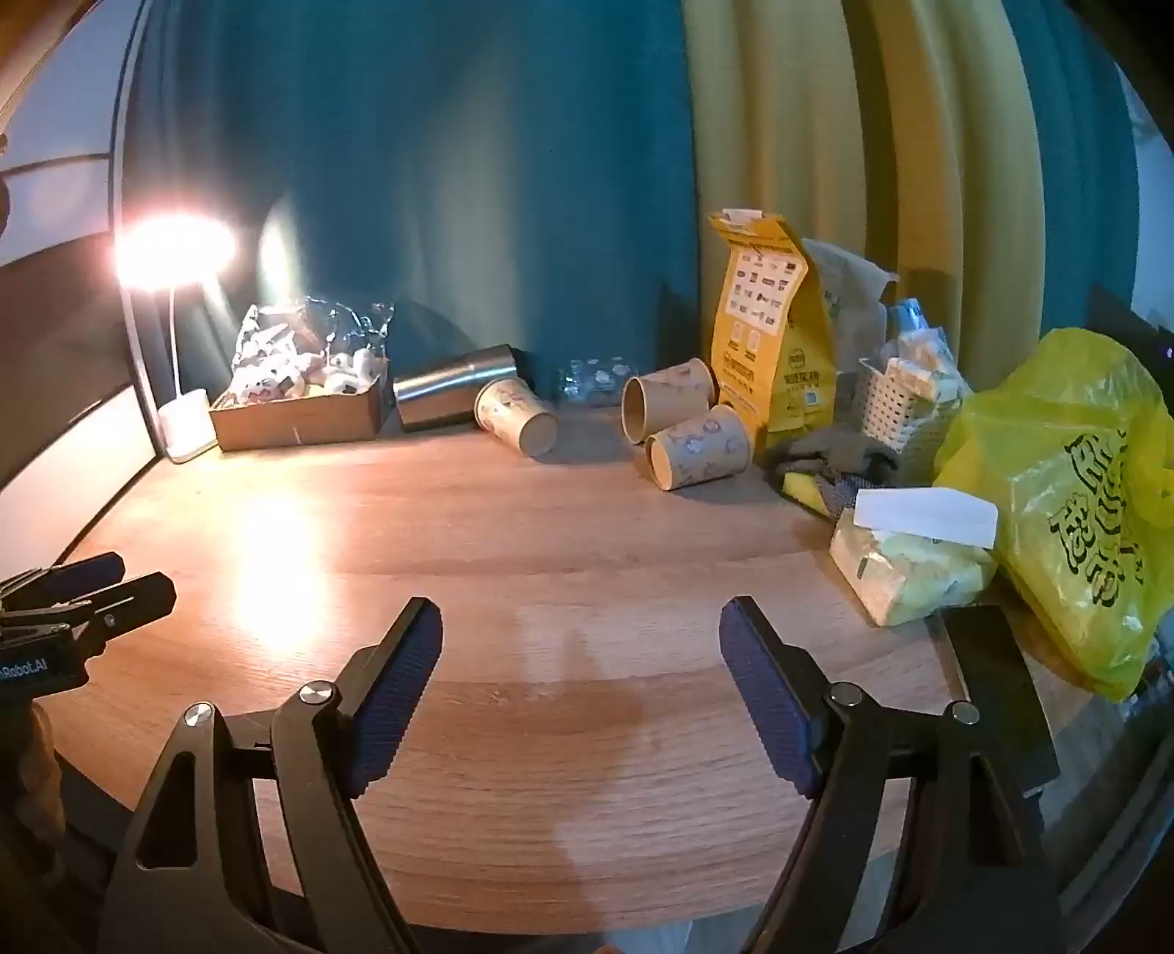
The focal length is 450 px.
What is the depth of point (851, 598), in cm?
28.5
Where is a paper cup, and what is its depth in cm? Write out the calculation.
Position in the image: (507, 409)
Opposite edges: (503, 440), (532, 392)
Apparent span = √((532 − 503)² + (440 − 392)²) = 56 px
True span ≈ 5.9 cm
Distance = focal length × true span ÷ apparent span = 450 × 5.9 ÷ 56 = 47.4 cm
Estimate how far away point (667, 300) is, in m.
0.58
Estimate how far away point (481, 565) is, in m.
0.33
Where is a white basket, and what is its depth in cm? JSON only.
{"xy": [907, 422], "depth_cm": 34.8}
